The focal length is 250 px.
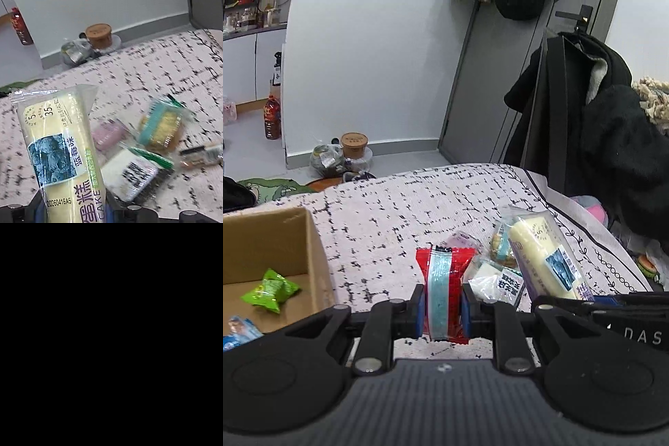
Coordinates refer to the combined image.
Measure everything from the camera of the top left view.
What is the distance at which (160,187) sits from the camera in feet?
0.86

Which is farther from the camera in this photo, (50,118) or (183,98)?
(183,98)

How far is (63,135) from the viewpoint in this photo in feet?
0.44

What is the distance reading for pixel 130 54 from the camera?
444 mm

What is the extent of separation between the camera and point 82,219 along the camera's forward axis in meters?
0.12

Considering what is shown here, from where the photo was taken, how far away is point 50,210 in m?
0.12

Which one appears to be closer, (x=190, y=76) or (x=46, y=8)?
(x=190, y=76)

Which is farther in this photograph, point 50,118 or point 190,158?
point 190,158

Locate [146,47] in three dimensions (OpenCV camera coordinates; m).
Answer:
(0.063, -0.113, 0.443)

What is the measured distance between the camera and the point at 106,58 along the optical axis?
45.7 cm

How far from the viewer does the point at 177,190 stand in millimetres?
254

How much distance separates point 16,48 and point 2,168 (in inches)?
62.85

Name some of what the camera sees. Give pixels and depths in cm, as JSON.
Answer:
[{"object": "long yellow cake roll", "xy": [64, 168], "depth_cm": 12.6}, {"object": "dark bar", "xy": [205, 153], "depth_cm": 24.2}, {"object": "teal-banded cake", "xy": [163, 127], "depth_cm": 28.1}]

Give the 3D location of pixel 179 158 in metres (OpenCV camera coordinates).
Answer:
(0.075, 0.050, 0.273)

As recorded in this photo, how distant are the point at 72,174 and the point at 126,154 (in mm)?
165

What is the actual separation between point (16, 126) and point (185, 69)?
0.909ft

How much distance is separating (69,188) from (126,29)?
53.89 inches

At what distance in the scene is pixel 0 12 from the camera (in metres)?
2.21
